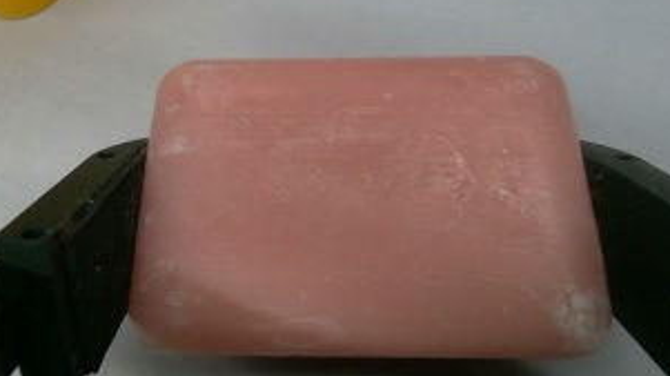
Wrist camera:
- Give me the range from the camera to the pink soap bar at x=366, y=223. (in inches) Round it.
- Approx. 3 in
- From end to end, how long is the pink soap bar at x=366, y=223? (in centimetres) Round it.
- Approx. 7 cm
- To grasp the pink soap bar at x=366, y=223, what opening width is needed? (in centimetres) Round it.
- Approx. 5 cm
